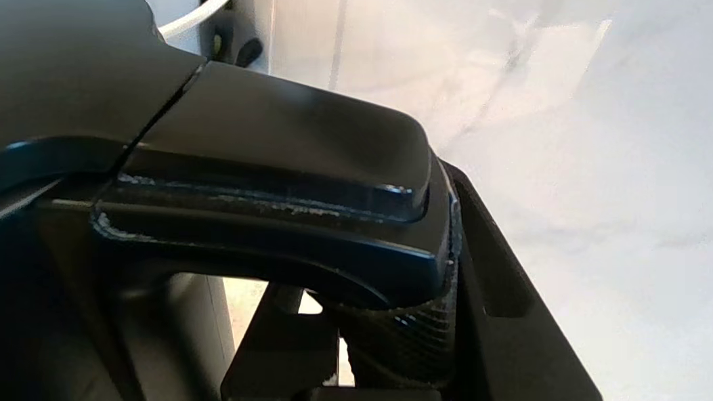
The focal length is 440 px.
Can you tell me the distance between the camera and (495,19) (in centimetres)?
20.4

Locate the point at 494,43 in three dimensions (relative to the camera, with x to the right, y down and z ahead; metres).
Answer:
(0.066, -0.075, 0.208)

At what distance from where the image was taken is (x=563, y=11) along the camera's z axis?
0.586 ft

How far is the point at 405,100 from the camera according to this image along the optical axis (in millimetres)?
269

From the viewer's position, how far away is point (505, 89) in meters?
0.211

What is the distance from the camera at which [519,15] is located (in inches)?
7.63

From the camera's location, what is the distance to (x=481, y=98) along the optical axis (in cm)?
22.4

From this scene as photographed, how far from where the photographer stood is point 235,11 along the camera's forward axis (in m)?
0.406

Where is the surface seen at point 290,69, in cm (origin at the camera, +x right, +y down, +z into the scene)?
(-5.7, -11.3, 37.6)

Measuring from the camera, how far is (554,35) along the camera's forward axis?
18.5cm

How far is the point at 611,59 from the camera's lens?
0.173 meters
